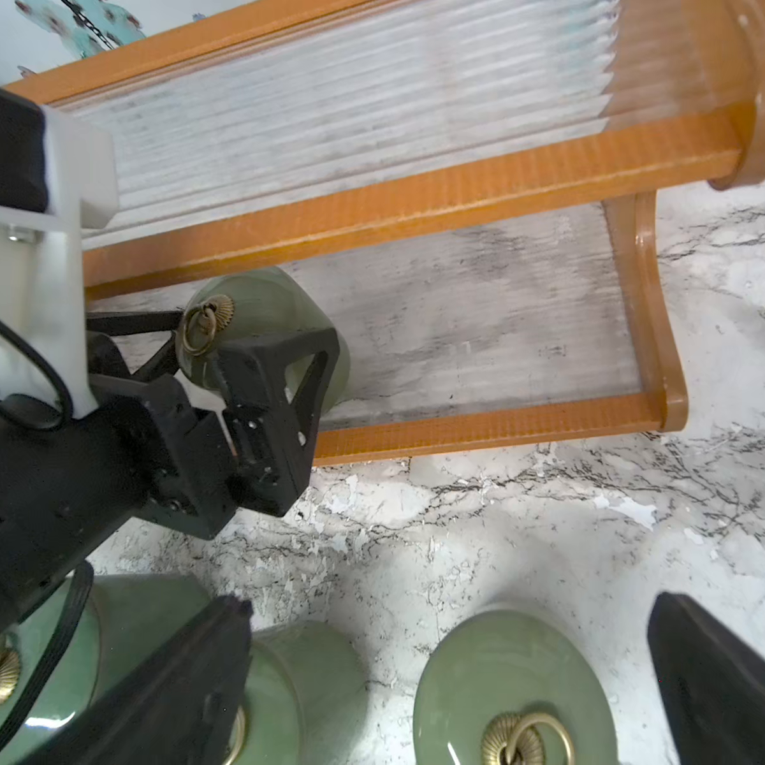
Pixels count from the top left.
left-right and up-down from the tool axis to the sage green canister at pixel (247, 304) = 0.101 m to the left, 0.022 m up
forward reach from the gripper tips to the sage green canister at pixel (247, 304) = 0.150 m
